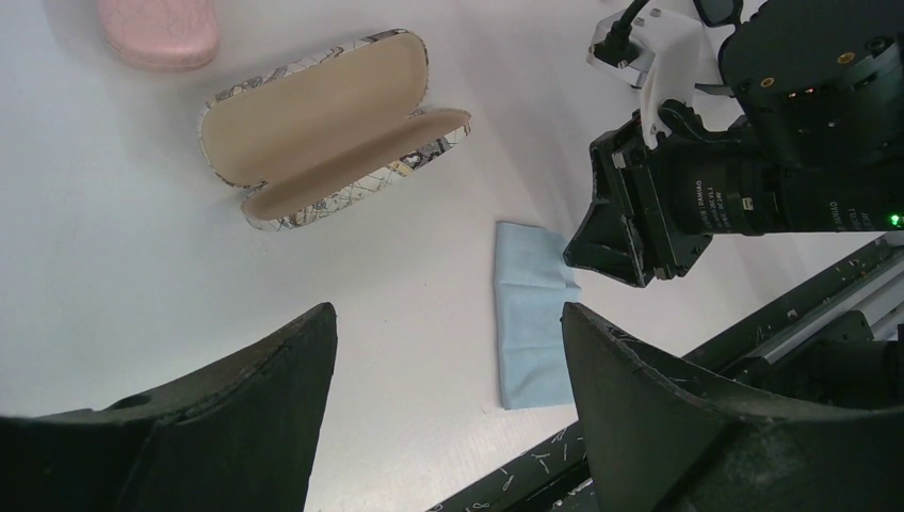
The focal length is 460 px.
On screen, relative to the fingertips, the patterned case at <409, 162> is higher.
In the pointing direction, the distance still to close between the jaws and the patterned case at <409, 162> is 14.0 centimeters.
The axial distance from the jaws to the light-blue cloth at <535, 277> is 13.3 centimeters.
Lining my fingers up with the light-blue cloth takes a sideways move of 6.4 centimeters to the right.
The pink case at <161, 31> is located 24.8 centimeters from the end effector's fingertips.
